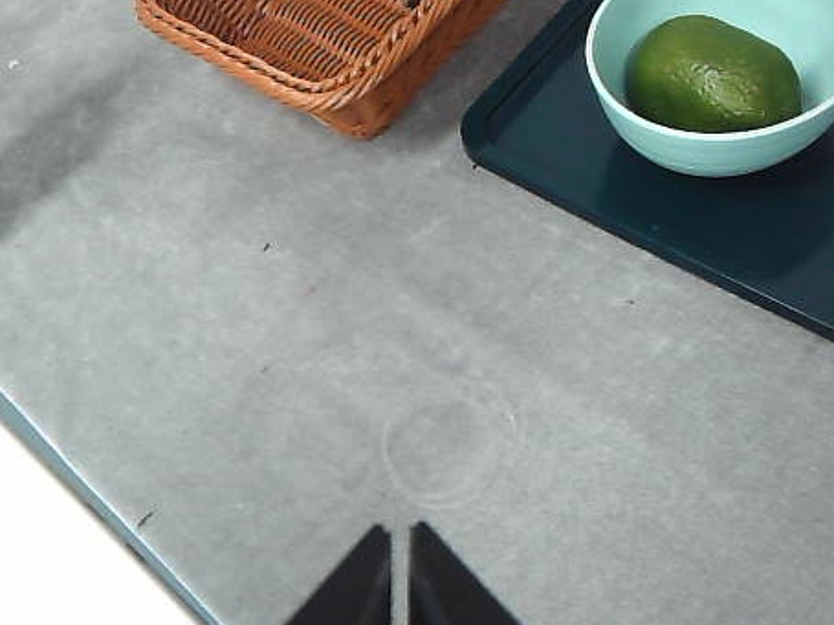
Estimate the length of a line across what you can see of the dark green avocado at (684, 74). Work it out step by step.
Actual size ≈ 7.3 cm
Edge pixels: (625, 74), (796, 74)
Size in pixels = 796 − 625 = 171 px
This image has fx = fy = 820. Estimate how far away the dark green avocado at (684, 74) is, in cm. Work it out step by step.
Distance = focal length × actual size ÷ size in pixels = 820 × 7.3 ÷ 171 = 35.0 cm
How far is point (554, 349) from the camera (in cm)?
38.1
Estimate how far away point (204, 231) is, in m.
0.482
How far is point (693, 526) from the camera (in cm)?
32.7
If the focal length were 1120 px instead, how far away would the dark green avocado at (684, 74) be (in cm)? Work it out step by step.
Distance = focal length × actual size ÷ size in pixels = 1120 × 7.3 ÷ 171 = 47.8 cm
